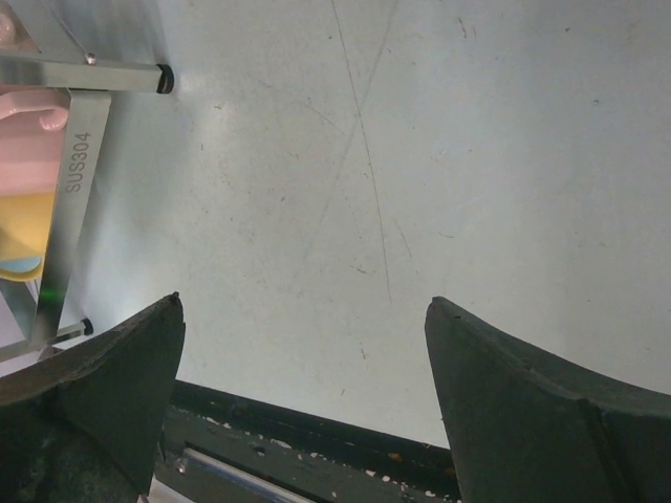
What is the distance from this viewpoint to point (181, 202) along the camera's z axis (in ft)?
1.275

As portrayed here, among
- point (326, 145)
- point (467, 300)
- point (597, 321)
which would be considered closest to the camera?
point (597, 321)

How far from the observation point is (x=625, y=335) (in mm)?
208

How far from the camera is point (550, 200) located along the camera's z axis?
213 millimetres

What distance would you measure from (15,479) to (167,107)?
360mm

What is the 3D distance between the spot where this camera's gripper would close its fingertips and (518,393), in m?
0.078

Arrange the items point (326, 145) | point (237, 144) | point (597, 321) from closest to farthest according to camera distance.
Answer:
point (597, 321) < point (326, 145) < point (237, 144)

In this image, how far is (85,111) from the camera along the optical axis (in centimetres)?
32.6

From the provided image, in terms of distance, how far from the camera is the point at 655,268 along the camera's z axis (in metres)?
0.195

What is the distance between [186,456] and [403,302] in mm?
358

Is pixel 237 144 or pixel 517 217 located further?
pixel 237 144

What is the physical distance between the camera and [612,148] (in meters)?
0.194

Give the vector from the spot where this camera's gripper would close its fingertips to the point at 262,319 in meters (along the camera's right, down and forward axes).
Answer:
(-0.048, 0.037, 0.210)

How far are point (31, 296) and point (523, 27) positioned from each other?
2.056 ft

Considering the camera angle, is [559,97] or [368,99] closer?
[559,97]

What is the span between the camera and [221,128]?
33.6cm

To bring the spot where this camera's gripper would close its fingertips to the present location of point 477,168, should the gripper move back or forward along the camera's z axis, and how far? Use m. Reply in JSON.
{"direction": "forward", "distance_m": 0.080}

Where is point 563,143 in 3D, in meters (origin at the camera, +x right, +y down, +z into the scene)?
(0.100, -0.048, 0.204)

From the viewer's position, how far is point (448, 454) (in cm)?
28.8

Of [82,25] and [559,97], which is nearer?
[559,97]

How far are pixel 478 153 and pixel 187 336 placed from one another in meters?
0.330

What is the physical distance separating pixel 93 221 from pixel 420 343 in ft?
1.354

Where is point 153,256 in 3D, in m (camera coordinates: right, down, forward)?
(-0.182, 0.005, 0.440)

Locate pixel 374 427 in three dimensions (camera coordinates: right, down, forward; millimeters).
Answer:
(27, 121, 314)

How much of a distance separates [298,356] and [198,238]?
0.136m

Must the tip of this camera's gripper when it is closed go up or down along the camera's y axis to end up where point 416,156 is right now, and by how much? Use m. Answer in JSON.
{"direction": "up", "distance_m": 0.068}

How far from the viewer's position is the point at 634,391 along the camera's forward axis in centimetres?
7.7
